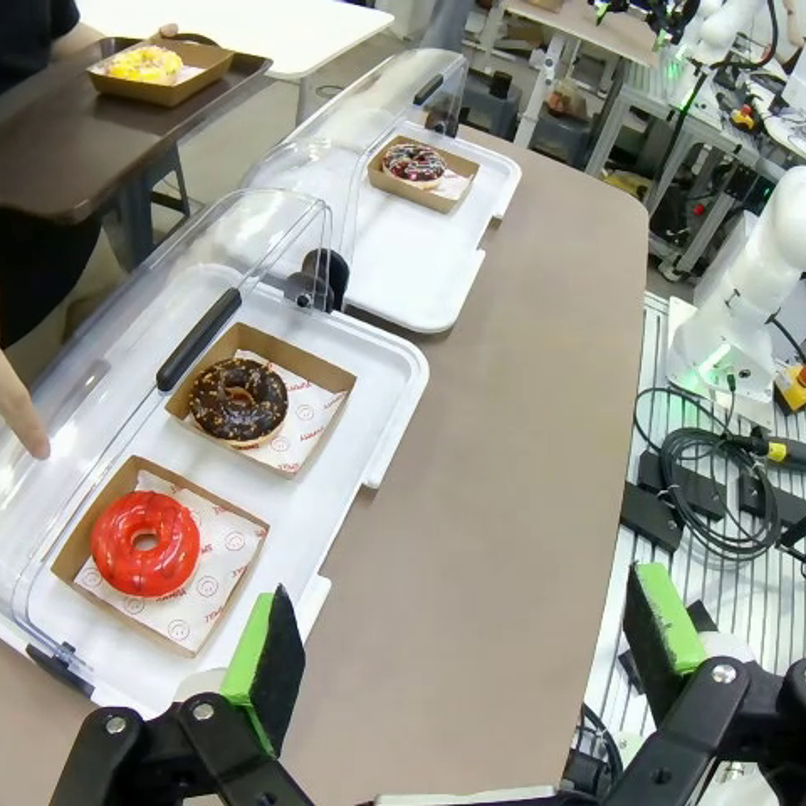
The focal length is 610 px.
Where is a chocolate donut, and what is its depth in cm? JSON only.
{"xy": [237, 402], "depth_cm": 55.8}
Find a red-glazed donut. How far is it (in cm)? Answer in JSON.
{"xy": [141, 571], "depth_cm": 43.6}
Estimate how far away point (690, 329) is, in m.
0.978
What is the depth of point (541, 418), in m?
0.664
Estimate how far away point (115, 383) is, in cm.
36.6
